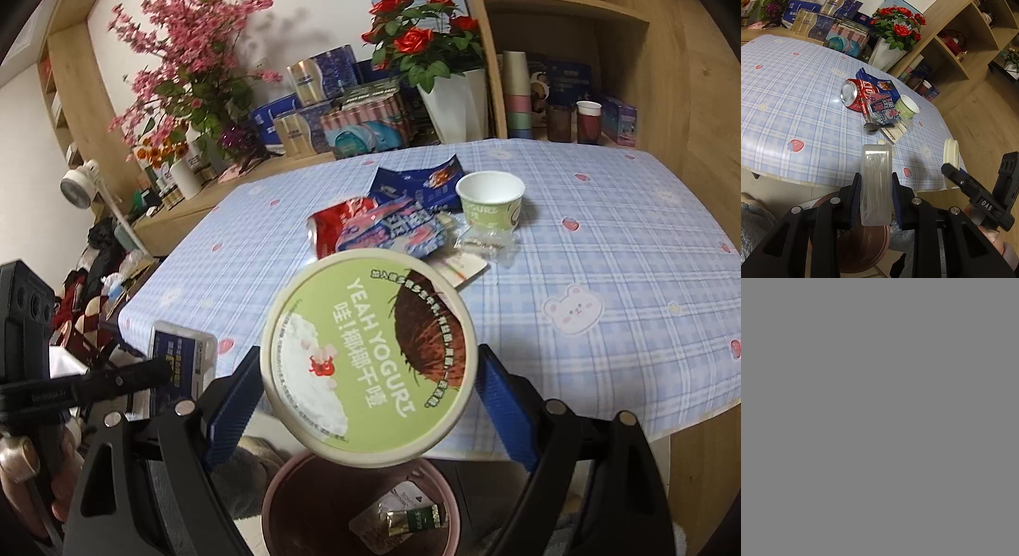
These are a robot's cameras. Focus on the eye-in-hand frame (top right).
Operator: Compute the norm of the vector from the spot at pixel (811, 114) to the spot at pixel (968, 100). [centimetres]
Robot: 100.7 cm
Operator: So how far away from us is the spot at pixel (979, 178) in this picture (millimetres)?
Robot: 611 mm
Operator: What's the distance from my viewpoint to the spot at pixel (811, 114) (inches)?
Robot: 9.7 in
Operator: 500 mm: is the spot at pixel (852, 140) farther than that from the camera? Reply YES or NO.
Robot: NO
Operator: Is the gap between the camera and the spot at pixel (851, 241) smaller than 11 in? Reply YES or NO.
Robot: NO
